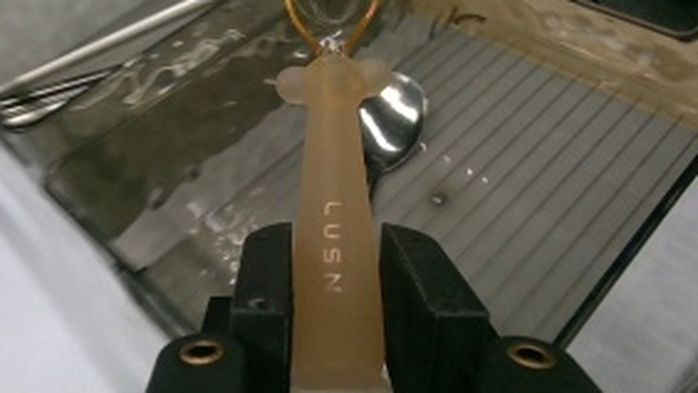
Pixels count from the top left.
A string stretched from the spot at (325, 352) to the spot at (129, 77) would measure seven inches.
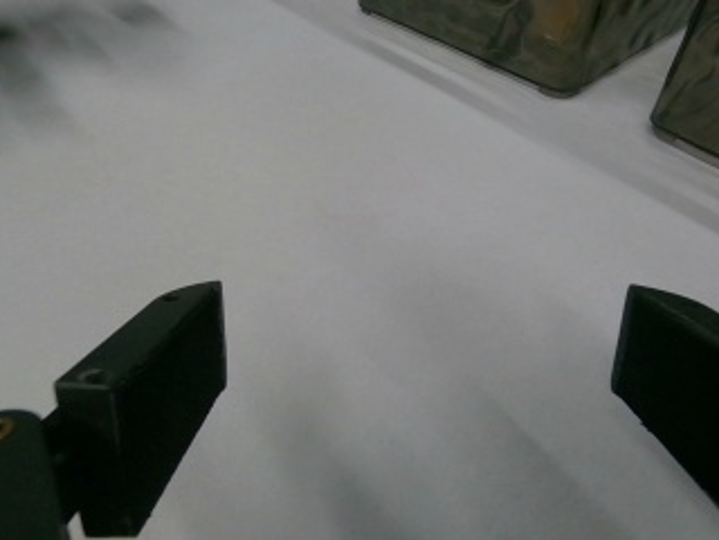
A string stretched from the spot at (124, 235) to the spot at (10, 316) would measure two inches.
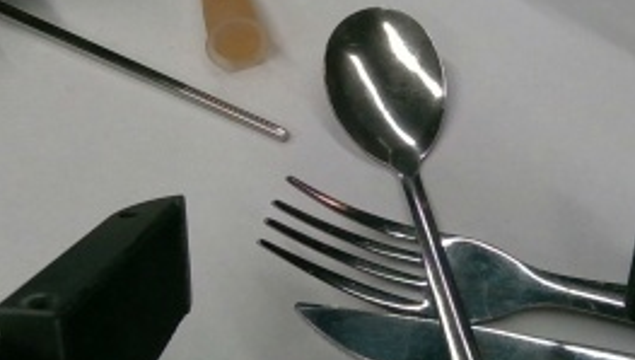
A string stretched from the spot at (25, 163) to the spot at (537, 93) would measure six inches.
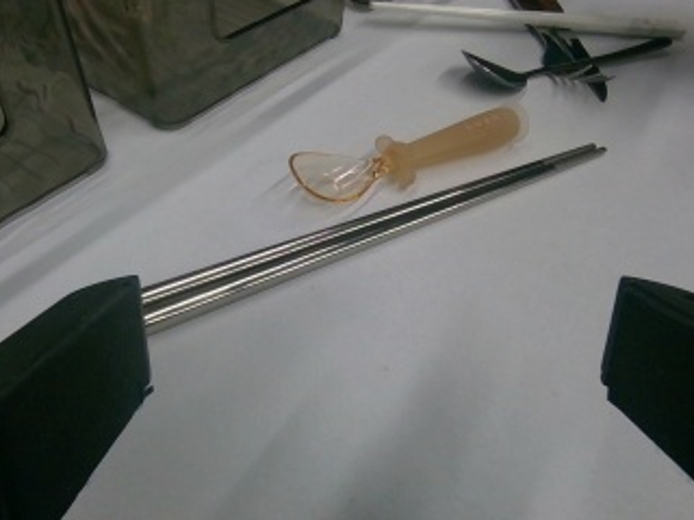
A string stretched from the spot at (230, 24) to the spot at (562, 401) would measure eight inches.
